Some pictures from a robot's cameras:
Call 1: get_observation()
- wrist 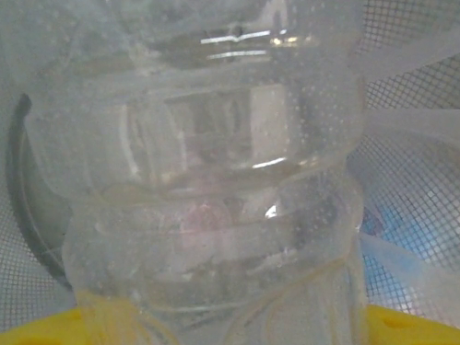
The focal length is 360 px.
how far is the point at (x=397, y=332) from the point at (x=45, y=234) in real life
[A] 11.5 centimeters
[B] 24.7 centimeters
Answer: B
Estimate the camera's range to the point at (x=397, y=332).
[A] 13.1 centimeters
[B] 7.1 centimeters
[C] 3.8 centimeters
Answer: B
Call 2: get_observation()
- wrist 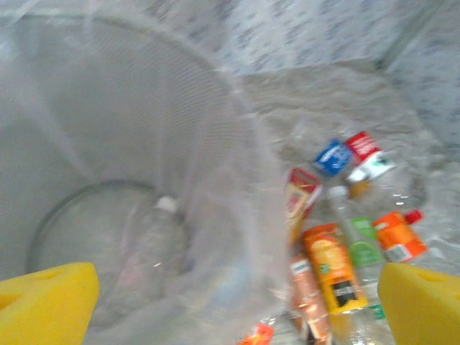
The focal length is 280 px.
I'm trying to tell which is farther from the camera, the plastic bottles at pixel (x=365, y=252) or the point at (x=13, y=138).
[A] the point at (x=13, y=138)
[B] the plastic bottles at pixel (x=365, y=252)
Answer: B
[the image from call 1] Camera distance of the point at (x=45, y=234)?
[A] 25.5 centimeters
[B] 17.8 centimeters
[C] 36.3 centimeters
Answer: A
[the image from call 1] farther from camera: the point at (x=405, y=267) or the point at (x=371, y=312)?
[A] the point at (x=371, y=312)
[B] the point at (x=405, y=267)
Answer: B
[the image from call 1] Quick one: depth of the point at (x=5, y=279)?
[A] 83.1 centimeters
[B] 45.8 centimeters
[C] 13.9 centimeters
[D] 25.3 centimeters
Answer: D
